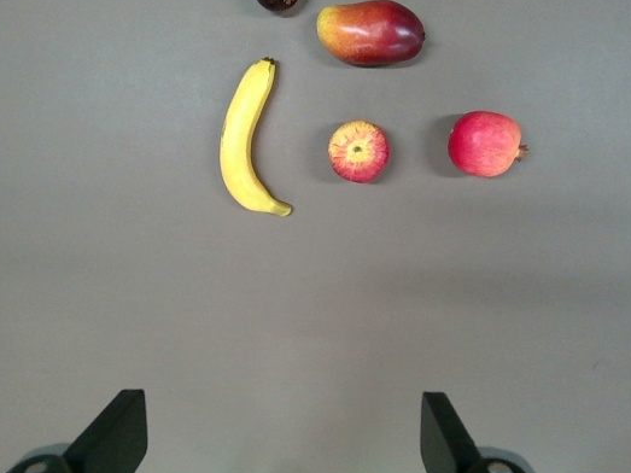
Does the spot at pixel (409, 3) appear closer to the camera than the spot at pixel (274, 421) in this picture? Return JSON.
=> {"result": true}
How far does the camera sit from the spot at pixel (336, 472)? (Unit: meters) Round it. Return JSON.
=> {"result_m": 0.69}
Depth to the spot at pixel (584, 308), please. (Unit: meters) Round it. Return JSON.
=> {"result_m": 0.61}
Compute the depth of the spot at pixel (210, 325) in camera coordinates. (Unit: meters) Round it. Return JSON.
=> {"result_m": 0.66}
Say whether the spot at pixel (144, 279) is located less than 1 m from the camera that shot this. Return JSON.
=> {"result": true}
